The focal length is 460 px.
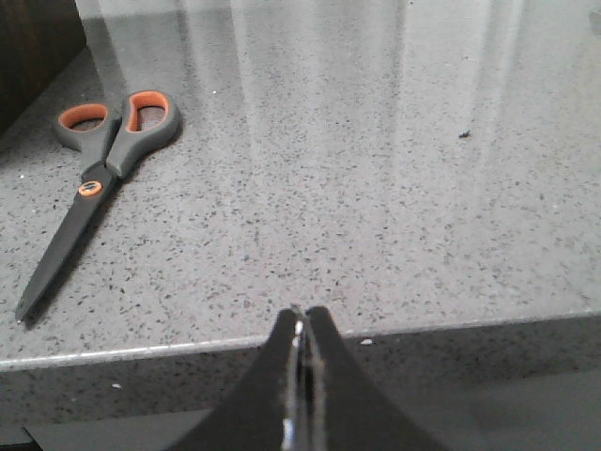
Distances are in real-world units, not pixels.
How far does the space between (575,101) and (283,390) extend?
12.23 inches

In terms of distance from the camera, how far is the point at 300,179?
0.247 metres

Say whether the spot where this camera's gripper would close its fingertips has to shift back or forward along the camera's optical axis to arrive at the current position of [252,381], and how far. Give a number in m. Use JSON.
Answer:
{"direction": "back", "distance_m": 0.037}

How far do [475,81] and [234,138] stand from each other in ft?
0.608

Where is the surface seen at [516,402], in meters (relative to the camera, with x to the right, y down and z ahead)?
(0.086, 0.076, 0.188)

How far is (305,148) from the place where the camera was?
0.896 ft

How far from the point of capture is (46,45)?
36.7cm

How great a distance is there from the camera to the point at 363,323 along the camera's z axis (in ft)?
0.553

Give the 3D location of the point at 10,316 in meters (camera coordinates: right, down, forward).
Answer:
(-0.114, 0.039, 0.180)

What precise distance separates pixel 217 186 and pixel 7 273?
10.1cm

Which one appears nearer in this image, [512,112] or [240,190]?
[240,190]

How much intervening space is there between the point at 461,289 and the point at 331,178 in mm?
94

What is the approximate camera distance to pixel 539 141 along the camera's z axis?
26.6 cm

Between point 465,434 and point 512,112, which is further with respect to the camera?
point 512,112

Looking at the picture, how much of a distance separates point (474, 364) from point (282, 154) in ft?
0.499

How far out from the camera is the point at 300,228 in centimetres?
21.4

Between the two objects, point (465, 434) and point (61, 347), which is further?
point (465, 434)

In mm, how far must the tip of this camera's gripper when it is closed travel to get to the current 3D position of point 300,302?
61

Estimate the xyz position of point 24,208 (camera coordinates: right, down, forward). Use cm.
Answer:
(-14.3, -0.4, 23.7)

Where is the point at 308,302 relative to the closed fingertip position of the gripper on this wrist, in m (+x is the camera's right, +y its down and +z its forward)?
(0.001, 0.002, 0.061)

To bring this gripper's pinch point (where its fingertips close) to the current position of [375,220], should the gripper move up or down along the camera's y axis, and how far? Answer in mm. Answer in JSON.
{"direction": "up", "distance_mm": 30}

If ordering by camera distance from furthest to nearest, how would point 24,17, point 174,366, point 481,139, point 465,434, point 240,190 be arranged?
point 24,17 > point 481,139 > point 240,190 > point 465,434 > point 174,366

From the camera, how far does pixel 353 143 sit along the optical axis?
0.904ft

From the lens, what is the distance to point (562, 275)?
0.183 m

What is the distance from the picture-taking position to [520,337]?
17.0cm

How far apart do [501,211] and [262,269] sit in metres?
0.115

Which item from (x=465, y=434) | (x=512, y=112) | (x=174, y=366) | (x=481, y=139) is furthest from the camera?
(x=512, y=112)
